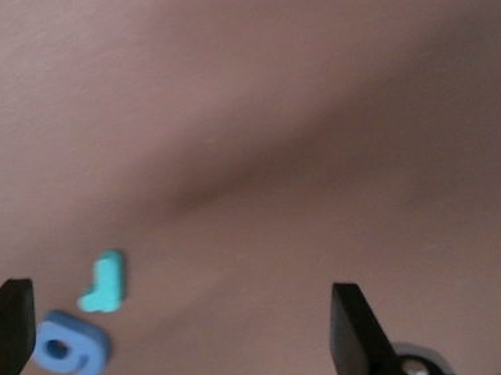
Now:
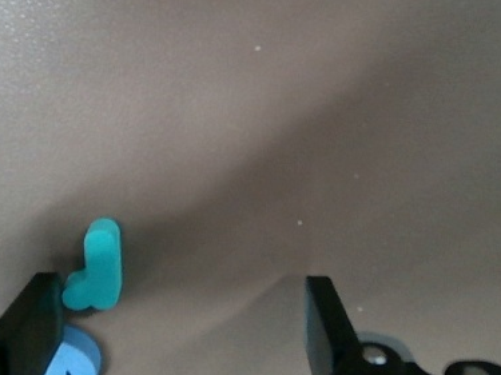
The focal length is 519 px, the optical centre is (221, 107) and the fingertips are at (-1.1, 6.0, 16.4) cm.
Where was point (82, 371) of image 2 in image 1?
[93, 354]
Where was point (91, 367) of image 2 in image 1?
[100, 351]
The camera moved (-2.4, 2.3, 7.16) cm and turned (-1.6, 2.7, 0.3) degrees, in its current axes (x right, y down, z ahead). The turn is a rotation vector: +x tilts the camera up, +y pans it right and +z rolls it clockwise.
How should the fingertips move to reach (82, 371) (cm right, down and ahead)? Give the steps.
In image 1: (93, 354)
Lens distortion: small
Corrected for the turn = (93, 354) rotated by (1.6, -2.7, -0.3) degrees = (70, 340)
Disparity in y = 340 - 371 = -31 px
Pixels from centre = 340 - 107 = 233 px
Depth = (focal length * move down - pixels from centre * move ahead) / disparity = (519 * 2.3 - 233 * 7.16) / (-31) = (1193.7 - 1668.28) / (-31) = -474.58 / (-31) = 15.3 cm
Right of the camera = (x - centre x) * depth / focal length = (82 - 221) * 15.3 / 519 = -4.1 cm
Down from the camera = (y - centre y) * depth / focal length = (371 - 107) * 15.3 / 519 = 7.8 cm
Offset = (right, down, depth) - fingertips = (-4.1, 7.8, 15.3) - (-1.1, 6.0, 16.4) = (-3.0, 1.8, -1.1) cm
Between the fingers? no
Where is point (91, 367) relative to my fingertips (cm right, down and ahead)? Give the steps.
In image 1: (100, 351)
Lens distortion: small
Corrected for the turn = (100, 351) rotated by (1.6, -2.7, -0.3) degrees = (77, 337)
Disparity in y = 337 - 367 = -30 px
Pixels from centre = 337 - 107 = 230 px
Depth = (focal length * move down - pixels from centre * move ahead) / disparity = (519 * 2.3 - 230 * 7.16) / (-30) = (1193.7 - 1646.8) / (-30) = -453.1 / (-30) = 15.1 cm
Right of the camera = (x - centre x) * depth / focal length = (91 - 221) * 15.1 / 519 = -3.8 cm
Down from the camera = (y - centre y) * depth / focal length = (367 - 107) * 15.1 / 519 = 7.6 cm
Offset = (right, down, depth) - fingertips = (-3.8, 7.6, 15.1) - (-1.1, 6.0, 16.4) = (-2.7, 1.6, -1.3) cm
Between the fingers? maybe
